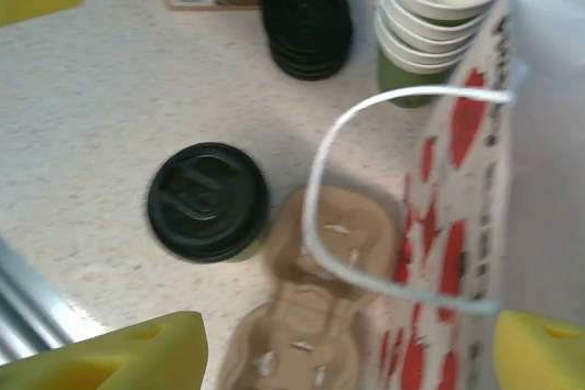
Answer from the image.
Input: Cutting away the image from the top down, is the brown pulp cup carrier gone before the lid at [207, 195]?
A) yes B) no
Output: B
Input: Would a line sliding down from the top of the photo reach the brown pulp cup carrier before the lid?
A) no B) yes
Output: A
